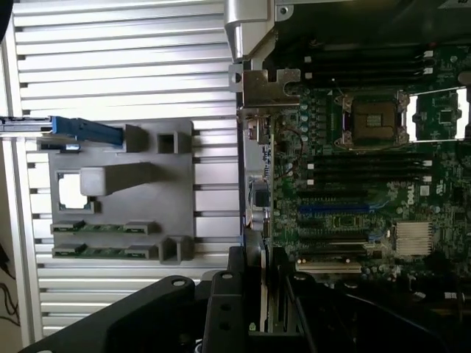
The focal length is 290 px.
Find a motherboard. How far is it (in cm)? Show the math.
Pixel: (372, 198)
Edges: (368, 53), (368, 276)
Apparent size = 276 - 53 = 223 px
Actual size ≈ 29.6 cm
Distance = focal length * actual size / apparent size = 290 * 29.6 / 223 = 38.5 cm
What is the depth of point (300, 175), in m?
0.391
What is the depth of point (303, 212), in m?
0.396
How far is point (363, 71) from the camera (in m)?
0.373
